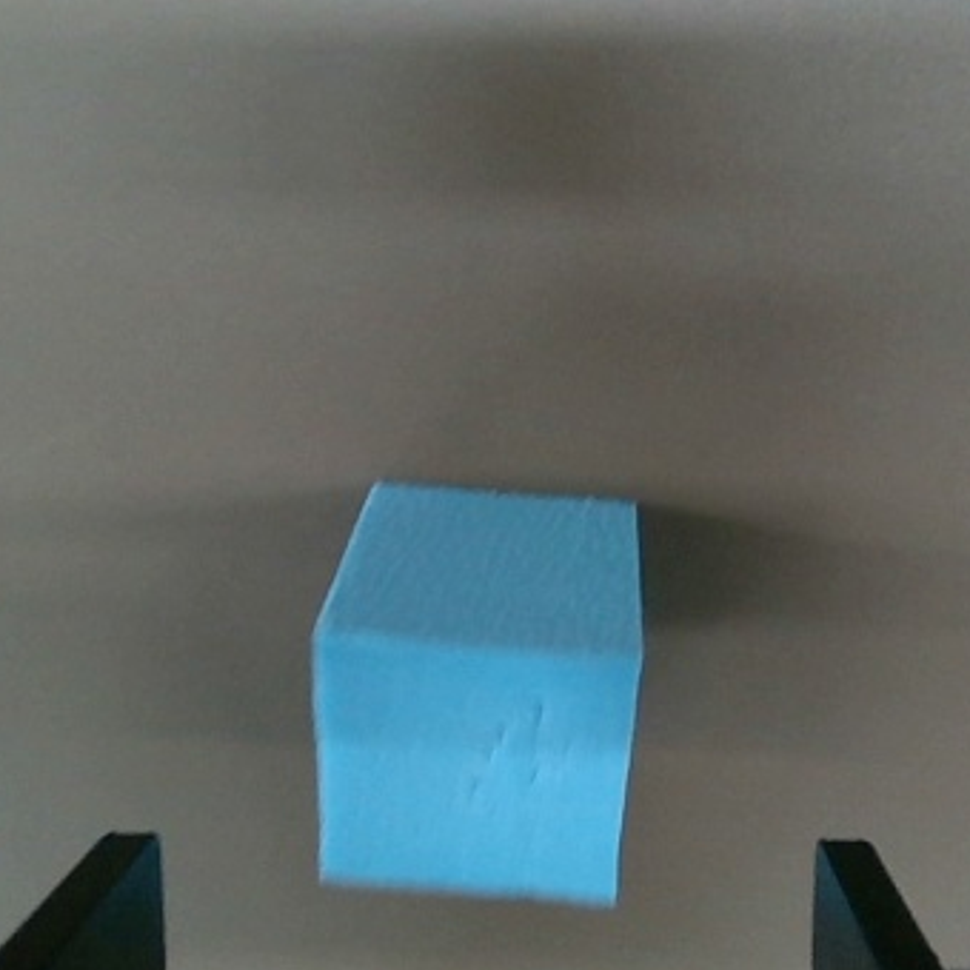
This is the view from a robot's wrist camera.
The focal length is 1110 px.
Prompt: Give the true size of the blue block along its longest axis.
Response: 8.2 centimetres.

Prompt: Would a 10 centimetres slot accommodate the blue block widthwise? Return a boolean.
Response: True

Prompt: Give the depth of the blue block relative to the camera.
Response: 19.2 centimetres.

